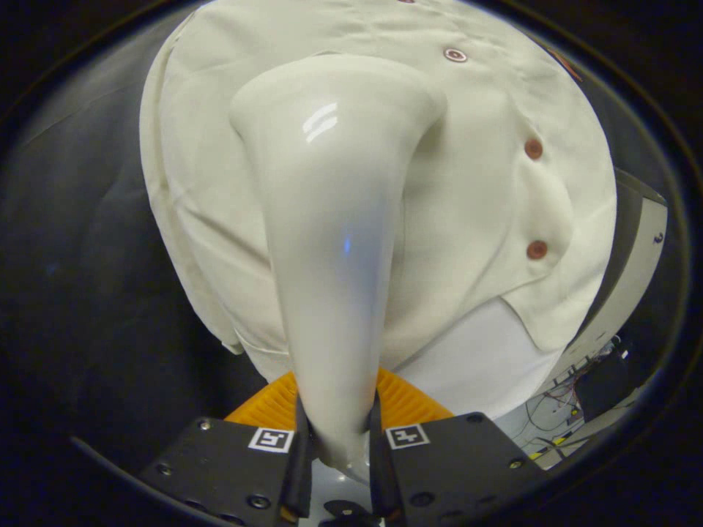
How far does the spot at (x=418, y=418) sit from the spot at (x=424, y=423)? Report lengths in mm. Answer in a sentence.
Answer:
The direct distance between the spot at (x=424, y=423) and the spot at (x=418, y=418) works out to 13 millimetres.
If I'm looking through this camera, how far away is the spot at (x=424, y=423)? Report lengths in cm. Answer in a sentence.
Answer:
The spot at (x=424, y=423) lies at roughly 6.3 centimetres from the camera.
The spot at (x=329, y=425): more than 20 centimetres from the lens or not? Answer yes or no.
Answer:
no
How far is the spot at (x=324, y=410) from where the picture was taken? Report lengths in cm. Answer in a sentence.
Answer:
The distance from the camera to the spot at (x=324, y=410) is 8.1 centimetres.
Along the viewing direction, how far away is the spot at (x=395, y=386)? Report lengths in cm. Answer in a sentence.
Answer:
The camera sees the spot at (x=395, y=386) at a depth of 10.3 centimetres.
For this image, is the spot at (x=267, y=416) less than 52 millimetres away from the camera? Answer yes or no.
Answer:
no
